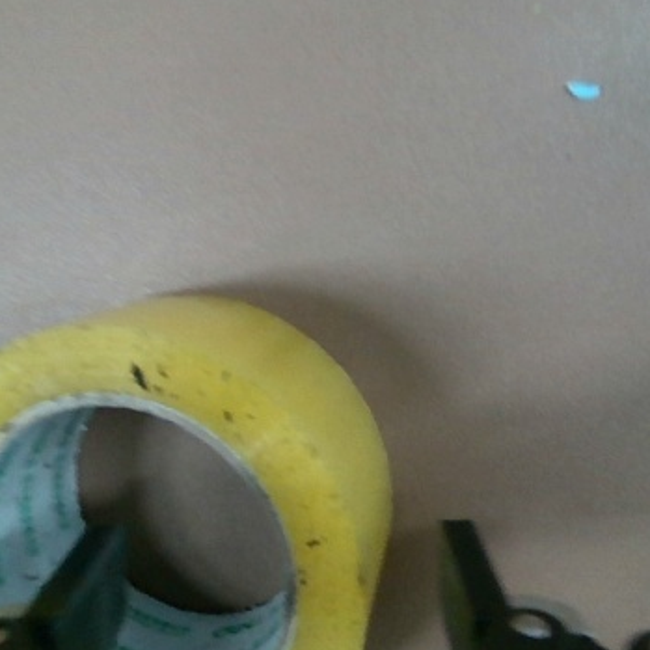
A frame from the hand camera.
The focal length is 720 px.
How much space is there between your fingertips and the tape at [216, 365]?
Around 2.1 inches to the tape at [216, 365].
